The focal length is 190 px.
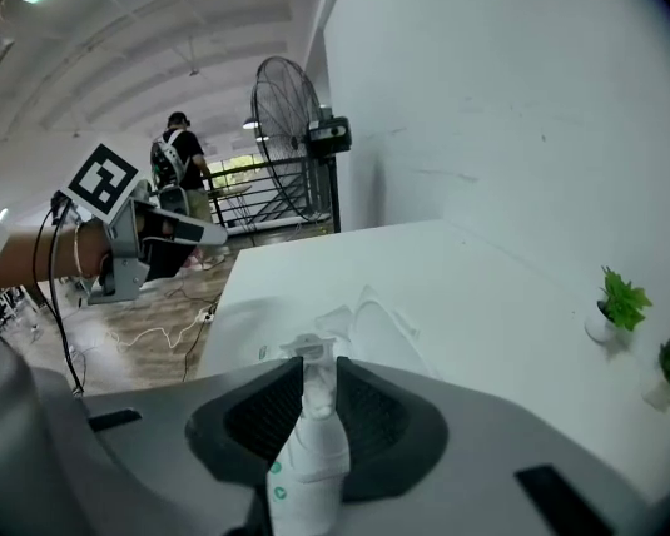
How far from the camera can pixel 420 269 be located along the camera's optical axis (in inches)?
12.71

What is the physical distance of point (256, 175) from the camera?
2.521 metres

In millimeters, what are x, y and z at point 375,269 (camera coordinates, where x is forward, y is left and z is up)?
(332, -71, -3)

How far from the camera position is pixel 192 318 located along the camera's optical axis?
120.3 centimetres

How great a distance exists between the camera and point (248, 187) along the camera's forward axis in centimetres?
206.2

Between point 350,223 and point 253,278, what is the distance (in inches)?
49.03

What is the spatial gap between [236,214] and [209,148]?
9.250 feet

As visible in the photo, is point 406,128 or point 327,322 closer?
point 327,322

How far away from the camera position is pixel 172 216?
16.7 cm

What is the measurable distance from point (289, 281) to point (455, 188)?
49.7cm

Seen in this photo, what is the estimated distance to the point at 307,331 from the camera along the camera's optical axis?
22.6 centimetres

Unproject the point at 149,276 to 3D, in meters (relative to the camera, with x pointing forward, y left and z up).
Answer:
(0.174, 0.227, -0.011)

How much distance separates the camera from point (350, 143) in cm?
71.6

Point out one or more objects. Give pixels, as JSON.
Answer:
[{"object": "pack", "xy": [303, 447]}]

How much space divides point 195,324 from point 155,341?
0.345 m

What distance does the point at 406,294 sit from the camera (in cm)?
27.2

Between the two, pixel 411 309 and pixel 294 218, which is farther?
pixel 294 218

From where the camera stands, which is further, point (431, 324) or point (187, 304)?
point (187, 304)
